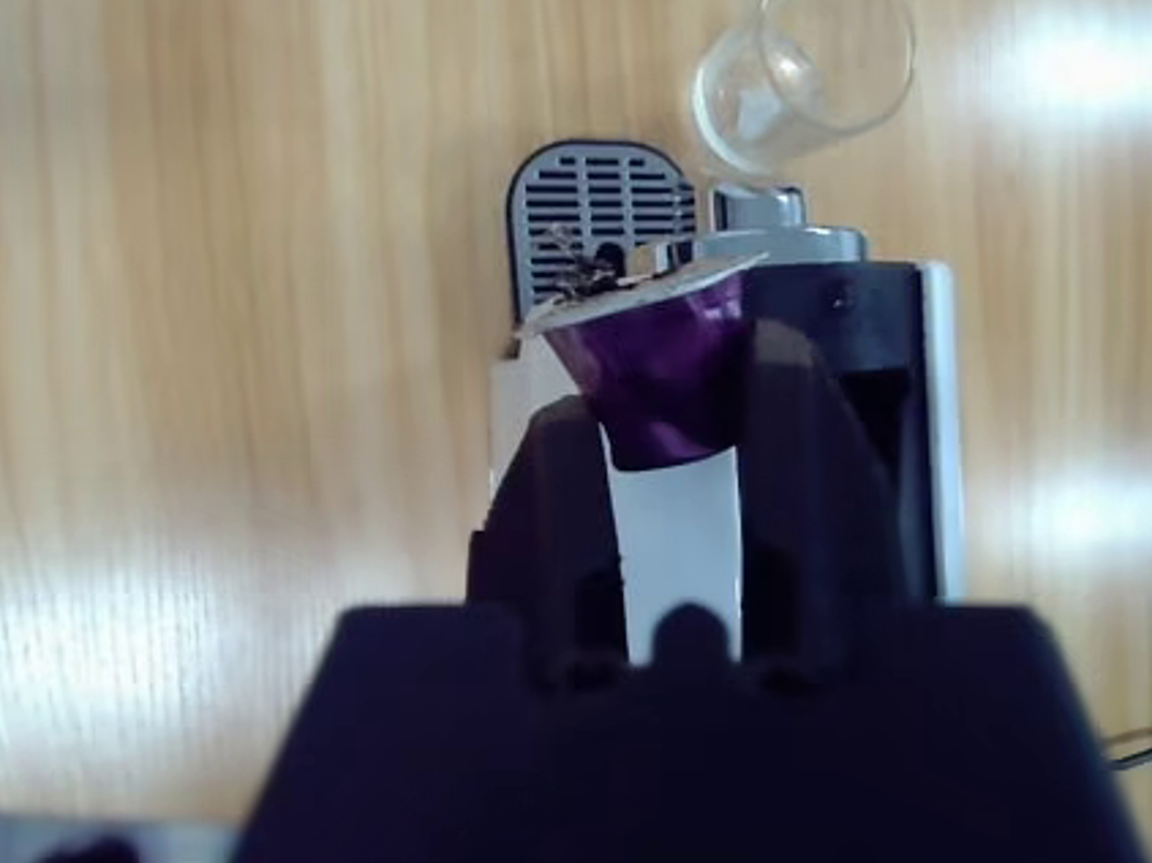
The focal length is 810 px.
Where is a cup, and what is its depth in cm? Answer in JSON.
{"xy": [815, 66], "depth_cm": 39.7}
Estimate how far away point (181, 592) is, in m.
0.326
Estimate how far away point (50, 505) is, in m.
0.309
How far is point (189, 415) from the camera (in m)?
0.323
